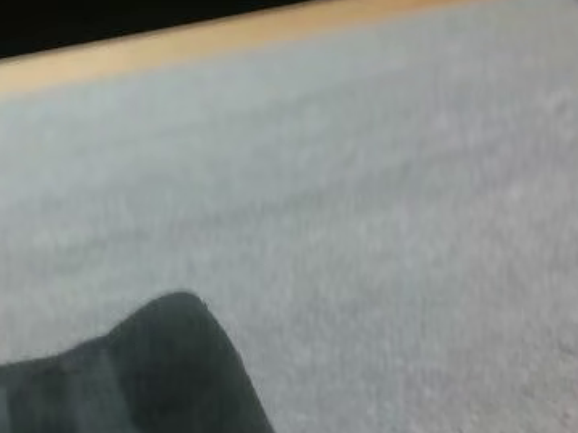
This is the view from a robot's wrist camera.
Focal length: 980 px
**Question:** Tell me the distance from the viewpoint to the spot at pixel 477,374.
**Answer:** Approximately 45.2 cm.

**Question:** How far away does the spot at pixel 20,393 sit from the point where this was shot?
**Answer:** Roughly 45.9 cm from the viewpoint.

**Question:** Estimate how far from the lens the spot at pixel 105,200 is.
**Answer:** Close to 57.1 cm.

